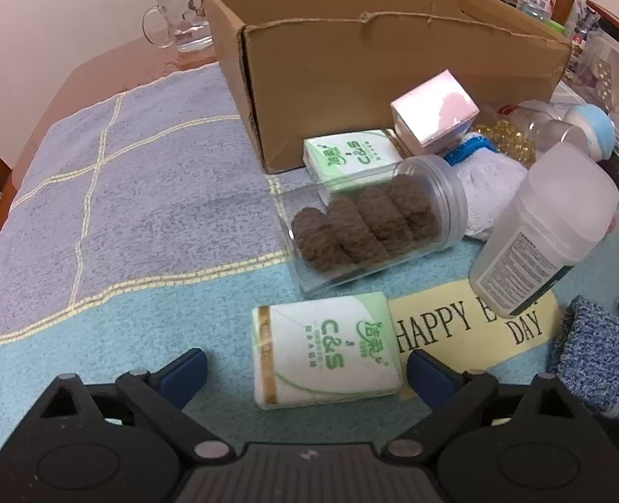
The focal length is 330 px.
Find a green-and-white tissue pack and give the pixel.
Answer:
[326, 349]

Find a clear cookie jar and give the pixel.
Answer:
(374, 226)

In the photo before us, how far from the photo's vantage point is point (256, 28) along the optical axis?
0.423 ft

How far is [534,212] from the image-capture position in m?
0.106

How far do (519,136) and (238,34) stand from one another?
178 millimetres

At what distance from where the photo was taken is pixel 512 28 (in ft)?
0.753

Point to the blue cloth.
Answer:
(114, 243)

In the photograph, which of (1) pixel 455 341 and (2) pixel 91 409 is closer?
(2) pixel 91 409

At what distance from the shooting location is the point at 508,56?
17.3 centimetres

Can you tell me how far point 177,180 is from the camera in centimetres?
21.4

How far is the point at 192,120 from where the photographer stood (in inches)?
10.08

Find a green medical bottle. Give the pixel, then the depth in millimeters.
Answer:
(542, 230), 106 millimeters

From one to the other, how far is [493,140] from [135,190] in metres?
0.257

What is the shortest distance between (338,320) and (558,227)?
0.100 m

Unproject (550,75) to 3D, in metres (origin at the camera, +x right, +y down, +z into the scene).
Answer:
(0.211, -0.160, 0.199)

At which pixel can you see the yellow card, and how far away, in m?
(467, 327), 0.153 m

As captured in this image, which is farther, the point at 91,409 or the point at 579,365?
the point at 579,365

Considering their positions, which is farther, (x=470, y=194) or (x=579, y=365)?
(x=470, y=194)

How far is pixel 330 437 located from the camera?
12.7 cm

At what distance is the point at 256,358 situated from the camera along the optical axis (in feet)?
0.427

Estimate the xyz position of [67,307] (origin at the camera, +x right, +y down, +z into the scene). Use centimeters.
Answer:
(-15.2, 3.2, 16.3)

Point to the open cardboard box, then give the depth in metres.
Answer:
(357, 67), 0.161 metres

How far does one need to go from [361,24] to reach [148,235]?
0.173 metres
